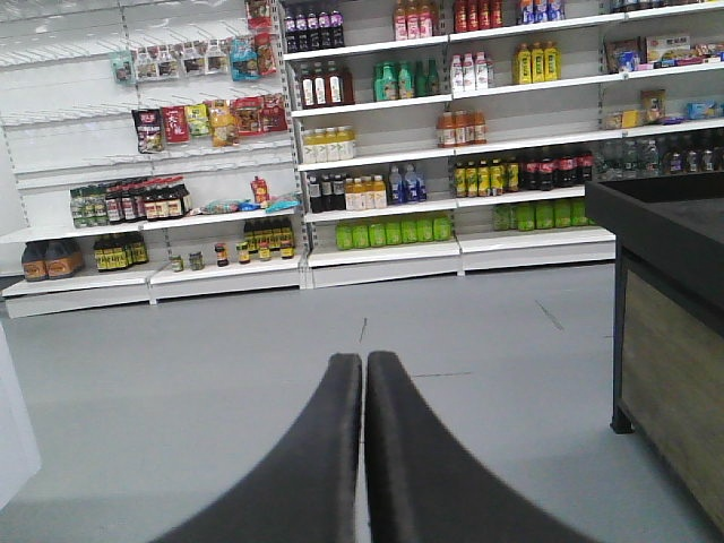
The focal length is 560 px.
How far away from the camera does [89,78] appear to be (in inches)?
129.00

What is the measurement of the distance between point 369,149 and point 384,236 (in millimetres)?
520

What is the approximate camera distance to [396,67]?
3023mm

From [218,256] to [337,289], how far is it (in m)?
0.763

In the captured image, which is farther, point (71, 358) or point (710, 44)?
point (710, 44)

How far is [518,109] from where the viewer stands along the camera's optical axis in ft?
10.612

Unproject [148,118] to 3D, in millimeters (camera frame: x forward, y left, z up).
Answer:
(3254, 1224, 797)

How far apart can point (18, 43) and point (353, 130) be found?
78.25 inches

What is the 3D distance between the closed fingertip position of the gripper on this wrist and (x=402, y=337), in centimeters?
232.6

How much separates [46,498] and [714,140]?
3.448 meters

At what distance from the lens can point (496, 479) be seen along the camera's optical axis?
0.261ft

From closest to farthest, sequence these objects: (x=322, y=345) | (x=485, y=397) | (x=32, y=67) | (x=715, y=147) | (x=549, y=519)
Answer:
(x=549, y=519), (x=485, y=397), (x=322, y=345), (x=715, y=147), (x=32, y=67)

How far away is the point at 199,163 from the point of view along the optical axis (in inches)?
131.88

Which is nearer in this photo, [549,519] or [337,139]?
[549,519]

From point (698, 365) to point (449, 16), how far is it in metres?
2.499

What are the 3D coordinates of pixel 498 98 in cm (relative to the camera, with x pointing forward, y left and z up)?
(321.8, -79.1, 90.1)

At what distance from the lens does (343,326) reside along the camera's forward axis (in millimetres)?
2588

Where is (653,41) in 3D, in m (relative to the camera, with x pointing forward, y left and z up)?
(3.048, -1.586, 1.164)

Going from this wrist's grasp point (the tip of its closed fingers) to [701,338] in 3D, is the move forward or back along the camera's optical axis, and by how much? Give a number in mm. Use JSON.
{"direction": "forward", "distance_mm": 1005}

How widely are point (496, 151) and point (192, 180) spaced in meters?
1.802

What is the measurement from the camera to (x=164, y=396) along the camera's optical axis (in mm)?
2158

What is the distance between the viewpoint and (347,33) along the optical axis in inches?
124.00

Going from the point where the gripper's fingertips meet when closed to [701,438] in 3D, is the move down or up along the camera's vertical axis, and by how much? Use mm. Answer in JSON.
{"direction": "down", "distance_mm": 345}

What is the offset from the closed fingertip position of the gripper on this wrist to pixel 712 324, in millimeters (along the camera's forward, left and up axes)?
(953, -670, -100)

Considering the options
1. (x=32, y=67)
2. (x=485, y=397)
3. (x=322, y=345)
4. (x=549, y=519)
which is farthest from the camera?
(x=32, y=67)

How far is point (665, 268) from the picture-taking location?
113.0cm
